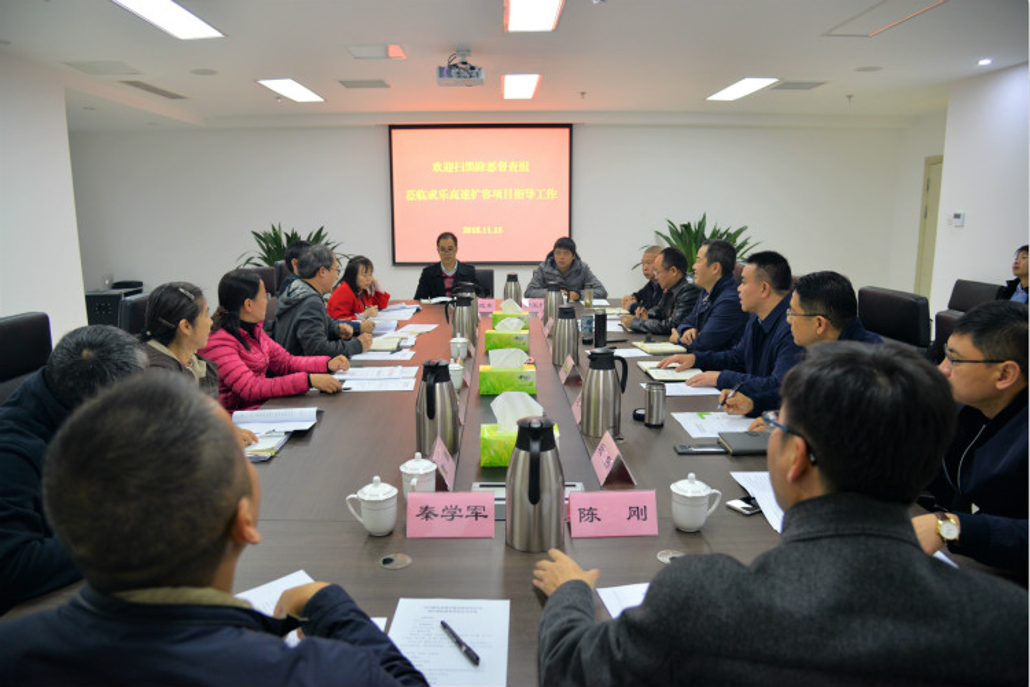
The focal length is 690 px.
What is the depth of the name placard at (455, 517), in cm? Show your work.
Edge pixels: (406, 514), (494, 514)
Actual span ≈ 20.6 cm
Span in pixels = 494 - 406 = 88 px
Depth = focal length × actual span / span in pixels = 690 × 20.6 / 88 = 161.5 cm
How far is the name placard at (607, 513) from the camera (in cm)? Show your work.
Edge pixels: (567, 515), (657, 512)
Actual span ≈ 20.8 cm
Span in pixels = √((657 - 567)² + (515 - 512)²) = 90 px
Depth = focal length × actual span / span in pixels = 690 × 20.8 / 90 = 159.5 cm
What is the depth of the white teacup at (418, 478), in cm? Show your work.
Edge pixels: (418, 452), (418, 492)
Actual span ≈ 10.1 cm
Span in pixels = 492 - 452 = 40 px
Depth = focal length × actual span / span in pixels = 690 × 10.1 / 40 = 174.2 cm
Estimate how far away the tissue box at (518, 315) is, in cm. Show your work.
Edge pixels: (491, 318), (528, 317)
Actual span ≈ 24.0 cm
Span in pixels = √((528 - 491)² + (318 - 317)²) = 37 px
Depth = focal length × actual span / span in pixels = 690 × 24.0 / 37 = 447.6 cm
